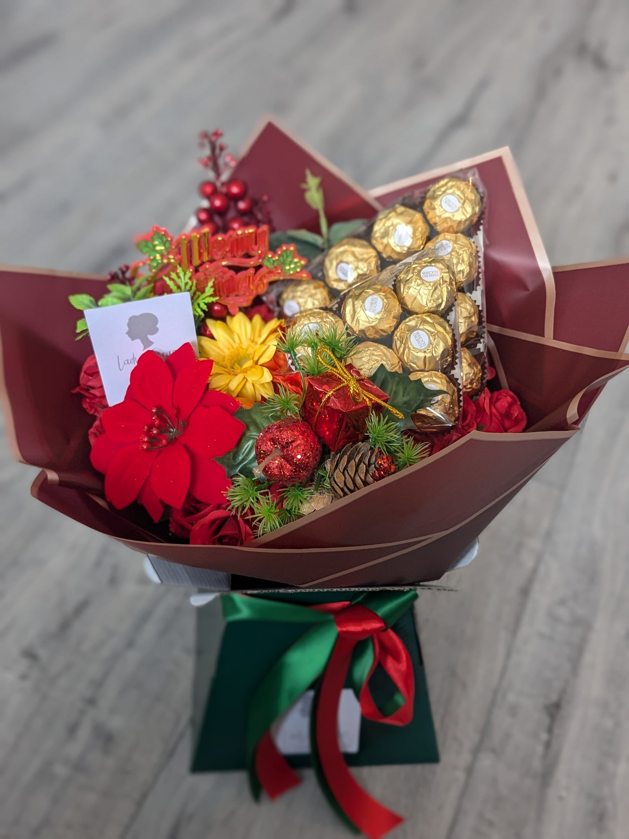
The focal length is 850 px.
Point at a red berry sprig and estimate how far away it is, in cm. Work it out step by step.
Pixel: (226, 191)
Edges: (202, 131), (240, 229)
Apparent size = √((240 − 202)² + (229 − 131)²) = 105 px
Real size ≈ 6.8 cm
Depth = focal length × real size / apparent size = 850 × 6.8 / 105 = 55.0 cm
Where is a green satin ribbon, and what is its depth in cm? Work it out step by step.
Pixel: (306, 655)
Edges: (247, 721), (413, 590)
Apparent size = √((413 − 247)² + (721 − 590)²) = 211 px
Real size ≈ 13.6 cm
Depth = focal length × real size / apparent size = 850 × 13.6 / 211 = 54.8 cm
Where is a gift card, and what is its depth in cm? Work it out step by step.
Pixel: (137, 335)
Edges: (97, 362), (190, 301)
Apparent size = √((190 − 97)² + (362 − 301)²) = 111 px
Real size ≈ 6.1 cm
Depth = focal length × real size / apparent size = 850 × 6.1 / 111 = 46.7 cm
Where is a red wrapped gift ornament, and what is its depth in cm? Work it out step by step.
Pixel: (341, 402)
Edges: (326, 351), (350, 442)
Apparent size = √((350 − 326)² + (442 − 351)²) = 94 px
Real size ≈ 4.7 cm
Depth = focal length × real size / apparent size = 850 × 4.7 / 94 = 42.5 cm
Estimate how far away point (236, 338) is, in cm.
48.1
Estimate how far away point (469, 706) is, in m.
0.645
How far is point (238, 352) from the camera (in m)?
0.476
